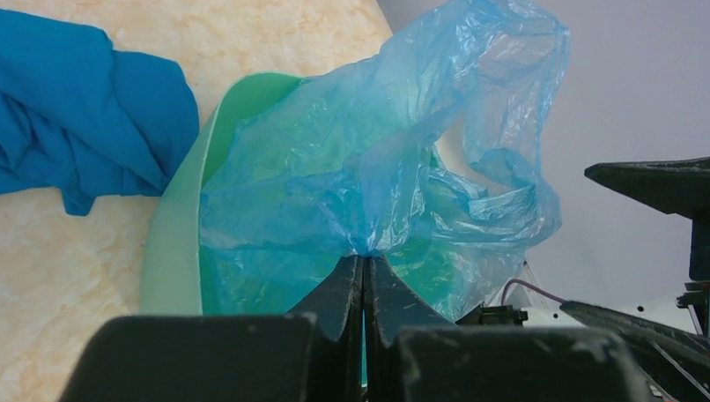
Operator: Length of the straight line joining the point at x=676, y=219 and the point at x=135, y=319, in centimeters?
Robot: 85.8
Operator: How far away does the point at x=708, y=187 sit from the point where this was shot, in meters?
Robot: 0.190
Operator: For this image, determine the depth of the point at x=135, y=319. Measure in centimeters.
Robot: 3.6
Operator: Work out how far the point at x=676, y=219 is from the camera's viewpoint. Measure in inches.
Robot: 25.8
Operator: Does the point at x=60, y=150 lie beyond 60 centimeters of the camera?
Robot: No.
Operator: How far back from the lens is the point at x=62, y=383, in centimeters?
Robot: 35.3
